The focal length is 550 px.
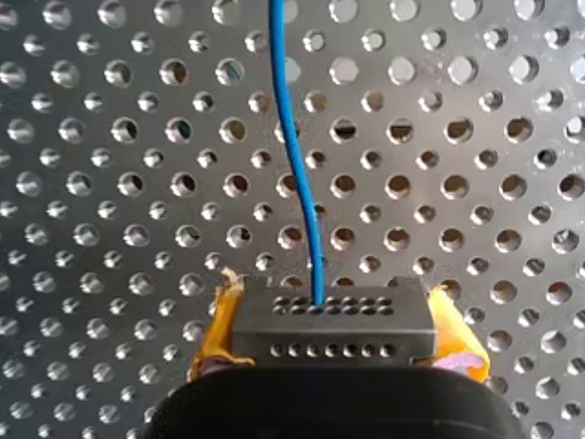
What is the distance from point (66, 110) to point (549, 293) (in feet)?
0.629

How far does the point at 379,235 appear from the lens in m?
0.205

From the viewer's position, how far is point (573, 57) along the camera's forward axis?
0.180 metres

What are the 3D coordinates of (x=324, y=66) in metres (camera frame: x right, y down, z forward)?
(0.011, -0.053, 0.192)

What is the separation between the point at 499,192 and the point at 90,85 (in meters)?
0.152

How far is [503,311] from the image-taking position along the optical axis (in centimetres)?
20.6

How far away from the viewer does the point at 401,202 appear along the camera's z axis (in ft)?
0.657

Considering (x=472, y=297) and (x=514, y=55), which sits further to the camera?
(x=472, y=297)

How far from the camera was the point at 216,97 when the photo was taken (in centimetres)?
20.0

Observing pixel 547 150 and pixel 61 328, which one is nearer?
pixel 547 150

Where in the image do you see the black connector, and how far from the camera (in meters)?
(333, 321), 0.115 meters

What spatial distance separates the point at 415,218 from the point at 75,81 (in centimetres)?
13.3

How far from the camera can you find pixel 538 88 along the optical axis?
0.604 ft

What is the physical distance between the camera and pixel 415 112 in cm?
19.2

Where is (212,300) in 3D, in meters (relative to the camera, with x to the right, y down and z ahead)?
(-0.032, 0.033, 0.221)

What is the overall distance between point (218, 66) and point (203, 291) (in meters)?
0.086

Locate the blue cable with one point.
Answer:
(297, 154)

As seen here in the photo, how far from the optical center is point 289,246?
0.212 m
